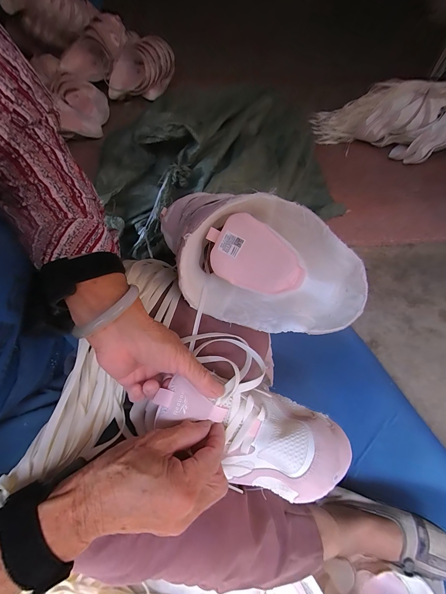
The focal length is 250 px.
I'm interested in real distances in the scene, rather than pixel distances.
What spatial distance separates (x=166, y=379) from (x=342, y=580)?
448mm

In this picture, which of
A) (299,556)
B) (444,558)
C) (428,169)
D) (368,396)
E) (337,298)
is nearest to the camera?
(337,298)

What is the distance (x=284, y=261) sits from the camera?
29.8 centimetres

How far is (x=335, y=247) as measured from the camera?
0.854 ft

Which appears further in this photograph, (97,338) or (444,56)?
(444,56)

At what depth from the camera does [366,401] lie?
0.60m

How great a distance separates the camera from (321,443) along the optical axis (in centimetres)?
24.3

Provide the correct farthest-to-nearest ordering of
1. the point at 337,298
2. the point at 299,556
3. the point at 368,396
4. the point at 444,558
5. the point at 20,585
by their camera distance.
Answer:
the point at 368,396, the point at 444,558, the point at 299,556, the point at 337,298, the point at 20,585

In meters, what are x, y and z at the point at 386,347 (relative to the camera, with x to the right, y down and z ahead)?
(0.450, 0.139, 0.698)

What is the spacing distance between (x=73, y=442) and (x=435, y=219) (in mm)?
1159

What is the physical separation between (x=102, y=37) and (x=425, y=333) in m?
1.72

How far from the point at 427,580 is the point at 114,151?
119.8 centimetres

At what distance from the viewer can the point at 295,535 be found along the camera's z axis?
1.087ft

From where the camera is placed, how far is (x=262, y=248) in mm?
301

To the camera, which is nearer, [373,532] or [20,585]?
[20,585]

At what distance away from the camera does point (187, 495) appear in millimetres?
179

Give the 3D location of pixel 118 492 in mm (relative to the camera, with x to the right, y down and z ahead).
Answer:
(-73, 136, 177)

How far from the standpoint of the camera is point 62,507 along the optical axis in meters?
0.17

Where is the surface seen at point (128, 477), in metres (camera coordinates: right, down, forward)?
(-0.067, 0.128, 0.181)

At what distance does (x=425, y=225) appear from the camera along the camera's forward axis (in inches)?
34.60

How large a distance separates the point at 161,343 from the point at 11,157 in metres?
0.19

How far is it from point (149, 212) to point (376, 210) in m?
0.84

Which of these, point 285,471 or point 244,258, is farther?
point 244,258
